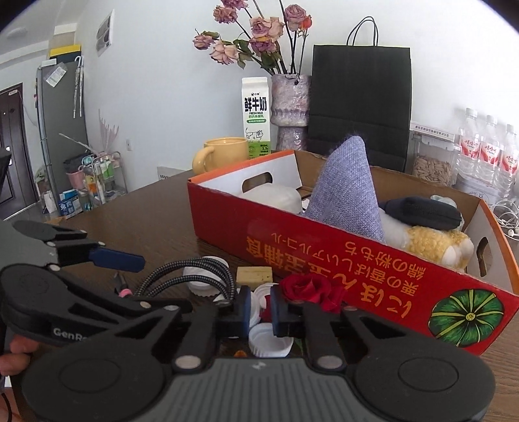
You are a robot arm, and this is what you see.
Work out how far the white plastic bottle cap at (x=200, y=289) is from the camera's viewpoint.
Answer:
roughly 0.201 m
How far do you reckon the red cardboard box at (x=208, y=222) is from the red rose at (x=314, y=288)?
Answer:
roughly 0.140 m
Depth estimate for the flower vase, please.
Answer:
roughly 0.558 m
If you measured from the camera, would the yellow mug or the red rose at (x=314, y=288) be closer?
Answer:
the red rose
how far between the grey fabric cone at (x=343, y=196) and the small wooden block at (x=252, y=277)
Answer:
roughly 0.105 m
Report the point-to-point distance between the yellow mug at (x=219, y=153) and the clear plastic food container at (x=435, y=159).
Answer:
roughly 0.464 m
